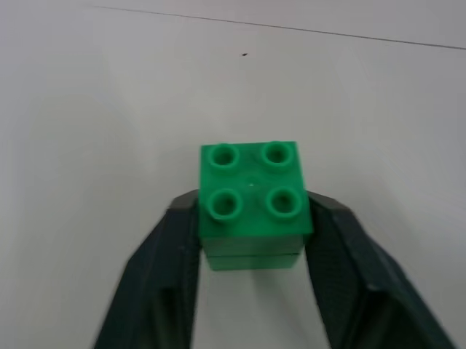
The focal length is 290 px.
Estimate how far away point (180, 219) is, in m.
0.071
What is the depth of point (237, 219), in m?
0.081
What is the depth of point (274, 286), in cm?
9.1
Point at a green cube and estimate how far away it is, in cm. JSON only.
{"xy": [253, 195], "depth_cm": 8.4}
